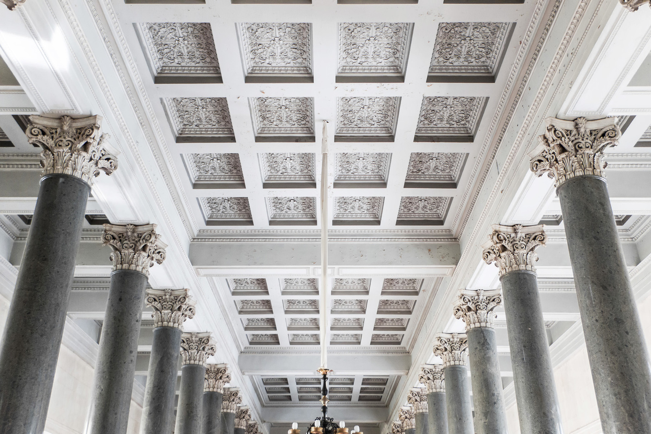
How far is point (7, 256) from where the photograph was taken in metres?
12.0

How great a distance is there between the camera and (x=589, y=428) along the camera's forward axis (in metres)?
14.8

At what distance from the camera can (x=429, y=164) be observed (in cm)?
1103

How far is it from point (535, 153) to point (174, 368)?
769 cm

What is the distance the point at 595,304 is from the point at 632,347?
0.55m

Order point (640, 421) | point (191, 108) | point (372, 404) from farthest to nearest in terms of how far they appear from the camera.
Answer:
1. point (372, 404)
2. point (191, 108)
3. point (640, 421)

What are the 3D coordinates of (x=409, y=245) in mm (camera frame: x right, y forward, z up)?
(1885, 12812, -627)

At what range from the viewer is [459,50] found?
27.6 ft

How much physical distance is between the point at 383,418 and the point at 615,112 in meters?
22.0

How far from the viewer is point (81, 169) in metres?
7.27

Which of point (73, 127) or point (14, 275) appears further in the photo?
point (14, 275)

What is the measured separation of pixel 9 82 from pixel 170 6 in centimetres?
246

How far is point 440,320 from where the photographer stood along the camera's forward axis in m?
14.4

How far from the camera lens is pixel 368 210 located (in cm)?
1249

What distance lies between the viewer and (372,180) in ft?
37.6

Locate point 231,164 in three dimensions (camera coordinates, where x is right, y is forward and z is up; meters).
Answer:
(-1.81, 11.05, 1.00)

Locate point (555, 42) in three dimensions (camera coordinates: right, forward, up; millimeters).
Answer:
(2914, 7281, 2214)

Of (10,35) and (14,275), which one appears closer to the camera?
(10,35)

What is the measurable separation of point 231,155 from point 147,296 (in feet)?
11.8

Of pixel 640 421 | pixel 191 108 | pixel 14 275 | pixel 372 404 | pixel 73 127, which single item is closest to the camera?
pixel 640 421

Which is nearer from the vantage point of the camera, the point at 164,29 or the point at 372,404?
the point at 164,29

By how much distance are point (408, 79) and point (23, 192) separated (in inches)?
272

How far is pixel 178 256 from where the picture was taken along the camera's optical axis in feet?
37.7
